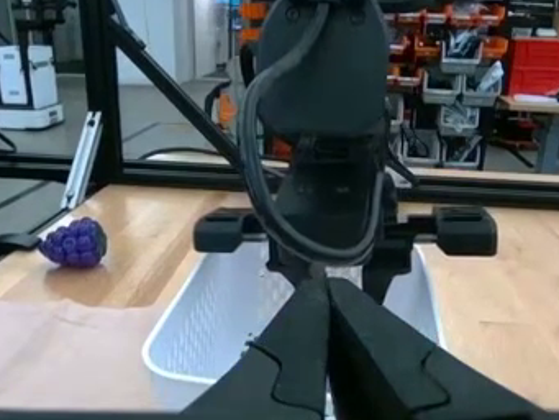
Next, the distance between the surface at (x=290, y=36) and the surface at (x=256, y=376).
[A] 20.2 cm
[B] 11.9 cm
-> A
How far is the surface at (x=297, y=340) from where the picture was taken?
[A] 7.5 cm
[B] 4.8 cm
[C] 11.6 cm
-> A
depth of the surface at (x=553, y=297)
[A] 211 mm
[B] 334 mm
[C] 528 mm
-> C
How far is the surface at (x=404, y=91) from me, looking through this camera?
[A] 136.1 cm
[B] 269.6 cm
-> B
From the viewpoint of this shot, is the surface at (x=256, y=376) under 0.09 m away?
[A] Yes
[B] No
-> A
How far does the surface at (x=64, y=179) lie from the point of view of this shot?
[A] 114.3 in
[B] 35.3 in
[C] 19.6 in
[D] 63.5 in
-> B
